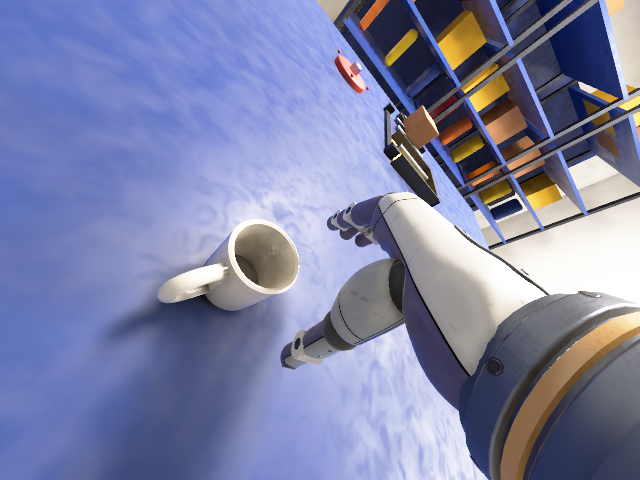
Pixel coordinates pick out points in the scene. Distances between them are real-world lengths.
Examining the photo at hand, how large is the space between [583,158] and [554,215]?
1092 millimetres

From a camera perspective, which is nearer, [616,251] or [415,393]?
[415,393]

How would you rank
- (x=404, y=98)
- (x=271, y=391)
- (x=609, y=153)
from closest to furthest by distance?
(x=271, y=391)
(x=404, y=98)
(x=609, y=153)

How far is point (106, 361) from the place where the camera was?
0.457ft

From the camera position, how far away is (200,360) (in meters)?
0.171

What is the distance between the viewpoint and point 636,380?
1.54 inches

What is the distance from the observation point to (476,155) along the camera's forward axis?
4336 mm

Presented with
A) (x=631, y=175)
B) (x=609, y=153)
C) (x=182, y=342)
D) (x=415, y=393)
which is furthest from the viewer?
(x=609, y=153)

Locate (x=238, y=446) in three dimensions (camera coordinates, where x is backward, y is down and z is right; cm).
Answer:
(-16.5, 14.5, -5.7)

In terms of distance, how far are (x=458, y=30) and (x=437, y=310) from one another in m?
3.756

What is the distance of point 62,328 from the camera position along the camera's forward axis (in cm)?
13.3

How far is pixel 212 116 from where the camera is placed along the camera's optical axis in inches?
11.27

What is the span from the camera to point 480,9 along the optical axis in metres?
2.494

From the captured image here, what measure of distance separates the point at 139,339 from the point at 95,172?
129 mm

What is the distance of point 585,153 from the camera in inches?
153.93

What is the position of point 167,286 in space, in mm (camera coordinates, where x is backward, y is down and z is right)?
(-137, 27, -89)

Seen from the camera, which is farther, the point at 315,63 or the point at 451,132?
the point at 451,132

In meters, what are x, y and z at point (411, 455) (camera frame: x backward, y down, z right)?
(-0.272, 0.250, 0.106)

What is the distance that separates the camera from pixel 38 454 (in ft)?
0.365

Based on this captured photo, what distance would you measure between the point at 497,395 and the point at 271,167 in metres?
0.319

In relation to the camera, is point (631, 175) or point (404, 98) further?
point (631, 175)

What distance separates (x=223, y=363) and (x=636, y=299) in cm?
543.6

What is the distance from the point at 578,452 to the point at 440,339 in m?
0.031
